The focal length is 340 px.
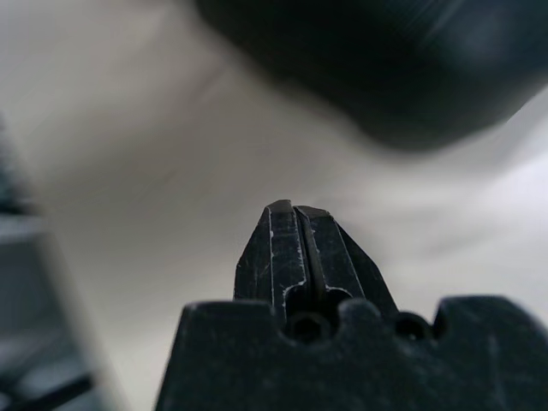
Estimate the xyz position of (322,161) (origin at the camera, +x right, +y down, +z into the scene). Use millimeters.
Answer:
(18, -15, 119)

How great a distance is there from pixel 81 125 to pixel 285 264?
99mm

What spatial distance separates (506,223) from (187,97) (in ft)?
0.400

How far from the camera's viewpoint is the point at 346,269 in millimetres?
69

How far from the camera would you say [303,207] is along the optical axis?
104mm

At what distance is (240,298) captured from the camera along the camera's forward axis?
6.6 cm

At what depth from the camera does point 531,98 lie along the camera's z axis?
0.388 ft

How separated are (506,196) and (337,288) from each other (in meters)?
0.090

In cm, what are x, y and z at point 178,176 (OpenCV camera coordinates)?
(-3.2, -0.9, 11.9)

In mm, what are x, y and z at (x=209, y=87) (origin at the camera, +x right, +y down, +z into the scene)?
(-23, -43, 128)

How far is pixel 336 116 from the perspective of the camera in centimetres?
12.4

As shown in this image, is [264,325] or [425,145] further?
[425,145]

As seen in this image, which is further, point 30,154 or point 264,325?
point 30,154

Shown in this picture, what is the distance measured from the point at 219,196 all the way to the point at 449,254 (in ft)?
0.258

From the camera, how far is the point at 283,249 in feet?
0.243

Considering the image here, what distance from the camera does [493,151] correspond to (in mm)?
120

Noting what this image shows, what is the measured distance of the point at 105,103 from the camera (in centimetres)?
12.6

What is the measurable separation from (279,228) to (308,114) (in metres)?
0.057

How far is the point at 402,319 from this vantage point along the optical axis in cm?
6.2

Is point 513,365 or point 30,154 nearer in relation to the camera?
point 513,365

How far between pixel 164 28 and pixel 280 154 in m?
0.069
